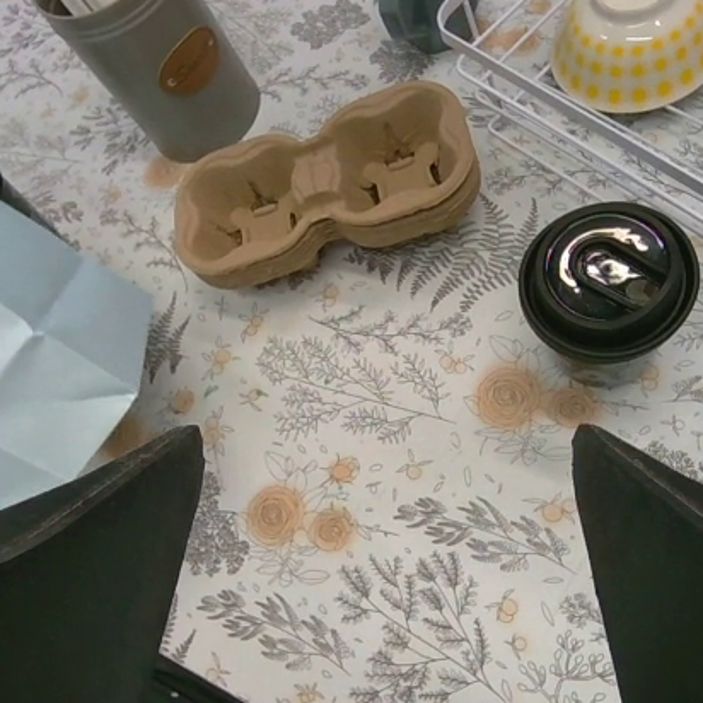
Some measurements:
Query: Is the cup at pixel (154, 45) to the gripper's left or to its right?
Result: left
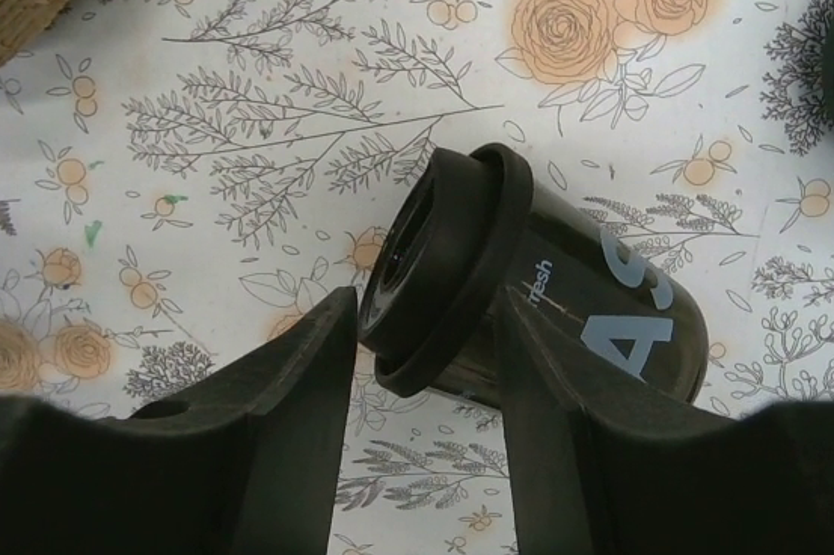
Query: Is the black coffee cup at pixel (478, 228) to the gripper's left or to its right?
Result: right
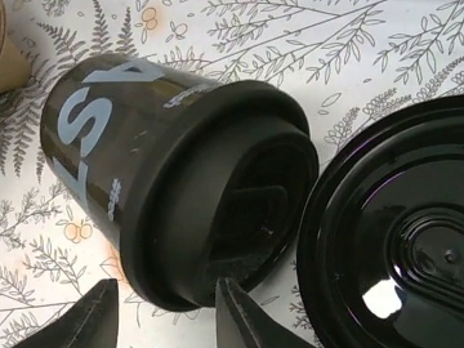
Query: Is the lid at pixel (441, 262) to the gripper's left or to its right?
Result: right
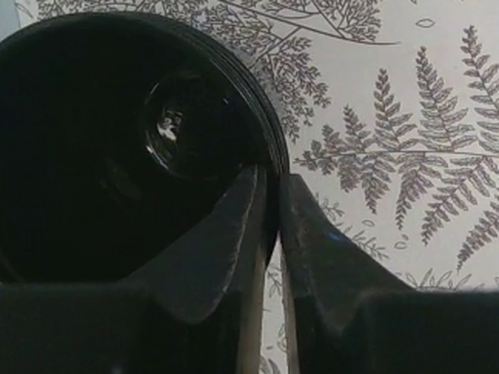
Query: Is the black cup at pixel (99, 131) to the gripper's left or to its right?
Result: left
